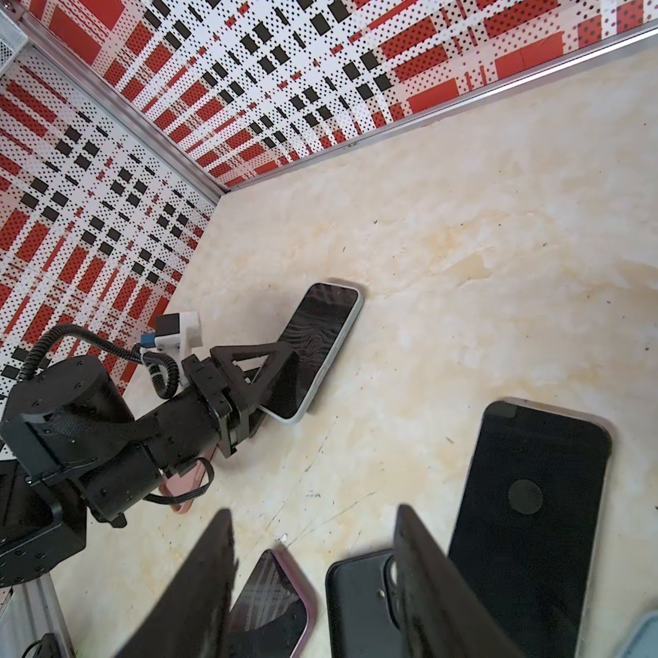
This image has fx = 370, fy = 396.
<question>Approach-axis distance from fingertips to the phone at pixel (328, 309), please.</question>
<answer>12.0 in</answer>
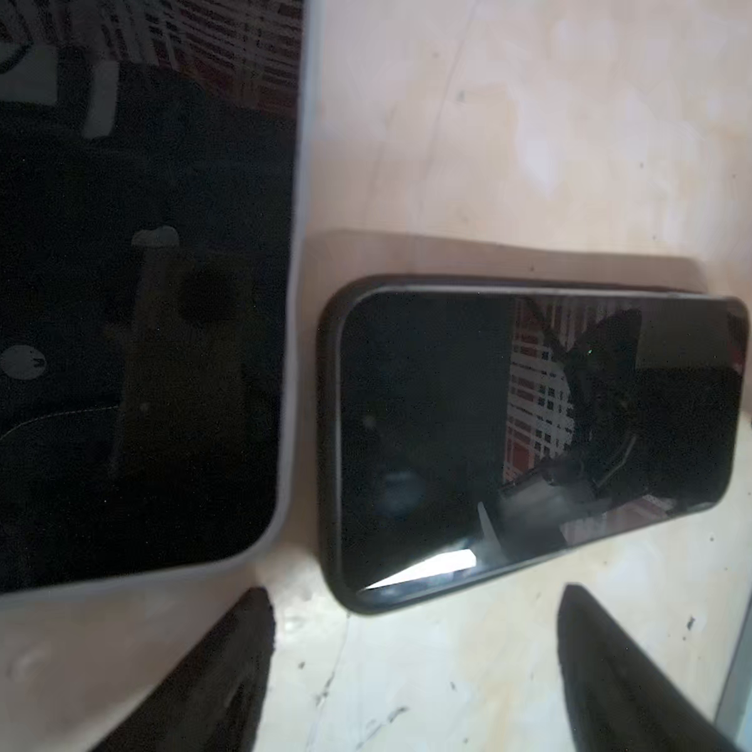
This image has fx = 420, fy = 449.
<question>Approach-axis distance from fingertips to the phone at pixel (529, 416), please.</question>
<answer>1.4 in</answer>
